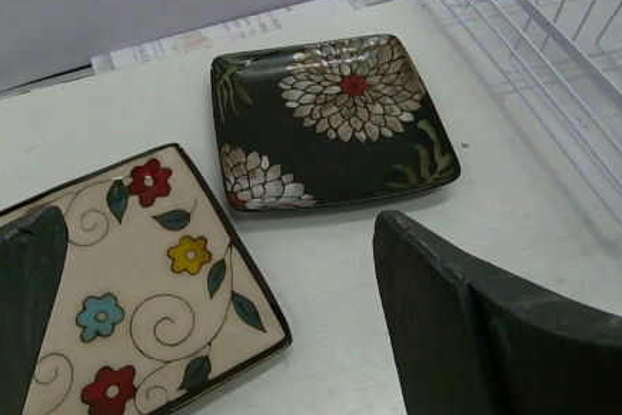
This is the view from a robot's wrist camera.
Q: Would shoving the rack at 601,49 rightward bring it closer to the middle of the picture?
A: No
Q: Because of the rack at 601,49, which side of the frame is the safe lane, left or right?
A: Left
